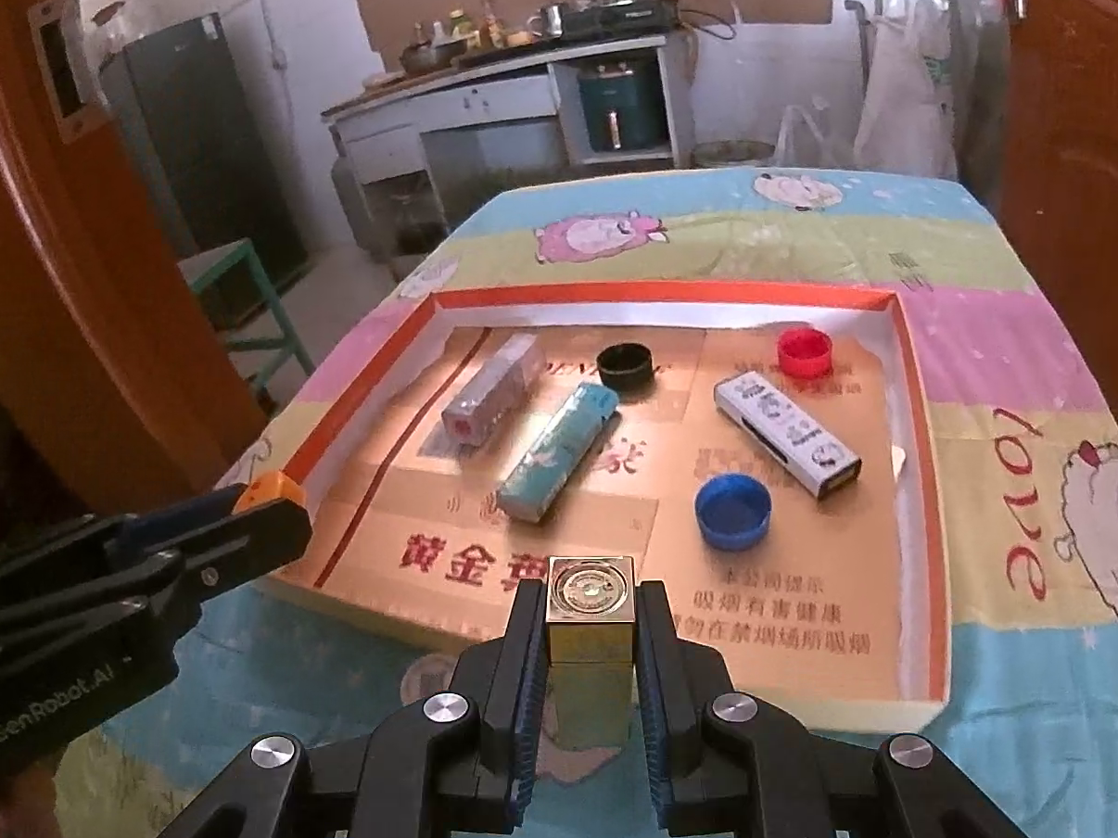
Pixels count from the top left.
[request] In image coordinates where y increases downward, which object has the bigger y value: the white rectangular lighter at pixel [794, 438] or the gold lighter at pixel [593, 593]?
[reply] The gold lighter
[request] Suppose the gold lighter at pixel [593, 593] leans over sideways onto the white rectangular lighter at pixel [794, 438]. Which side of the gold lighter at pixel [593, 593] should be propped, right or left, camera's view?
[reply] Right
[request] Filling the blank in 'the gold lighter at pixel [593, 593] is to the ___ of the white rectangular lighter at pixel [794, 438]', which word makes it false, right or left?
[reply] Right
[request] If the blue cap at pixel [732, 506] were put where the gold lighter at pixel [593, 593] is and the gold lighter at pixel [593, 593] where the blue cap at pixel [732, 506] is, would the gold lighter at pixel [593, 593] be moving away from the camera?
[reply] Yes
